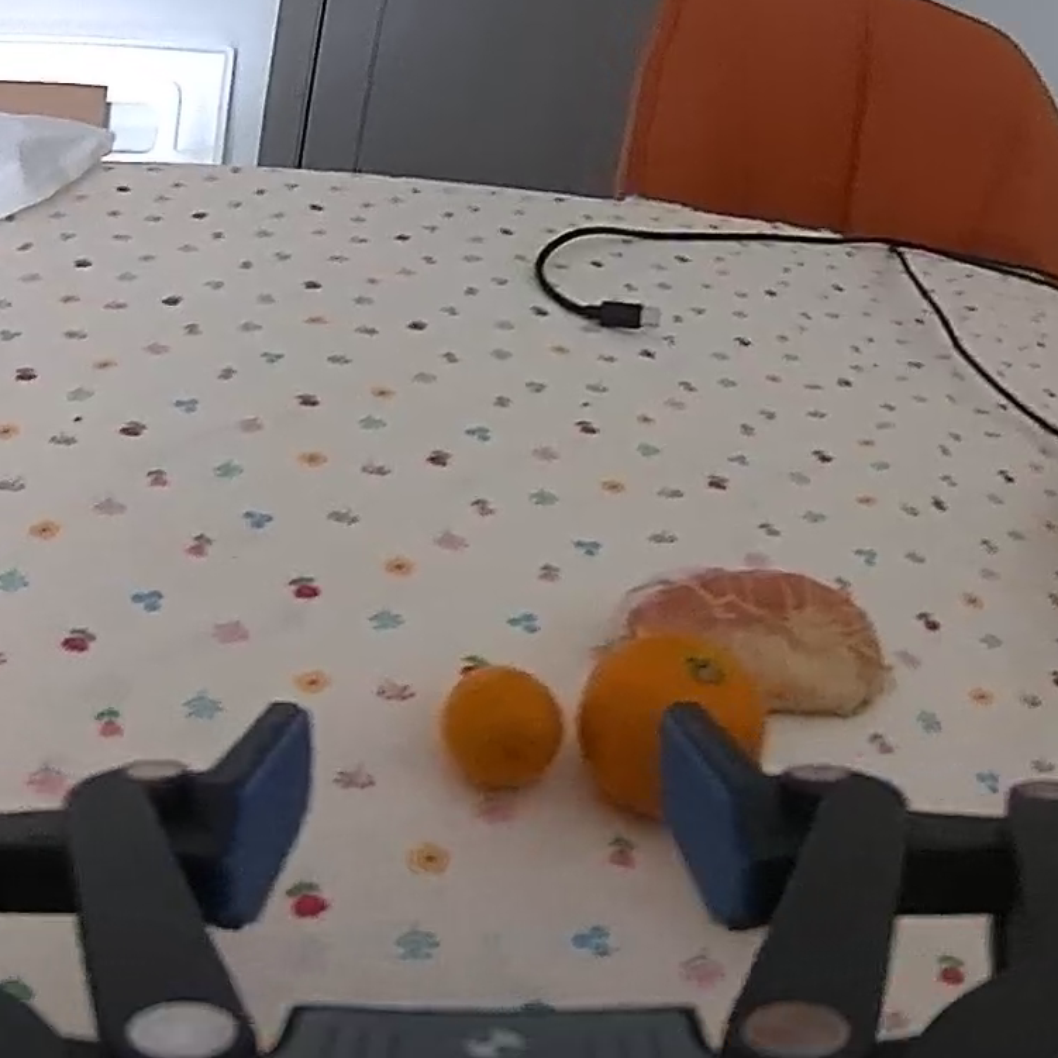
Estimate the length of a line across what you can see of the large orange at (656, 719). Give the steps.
Real span ~ 3.6 cm
Opposite edges: (587, 763), (742, 667)
Span in the image = sqrt((742 - 587)**2 + (763 - 667)**2) = 182 px
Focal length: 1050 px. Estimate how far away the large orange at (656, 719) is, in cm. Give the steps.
Distance from the camera = focal length * real span / span in the image = 1050 * 3.6 / 182 = 20.8 cm
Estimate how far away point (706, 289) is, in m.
0.480
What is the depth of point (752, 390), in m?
0.394
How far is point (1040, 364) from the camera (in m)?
0.509
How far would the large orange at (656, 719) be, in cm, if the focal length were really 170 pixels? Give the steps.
Distance from the camera = focal length * real span / span in the image = 170 * 3.6 / 182 = 3.4 cm
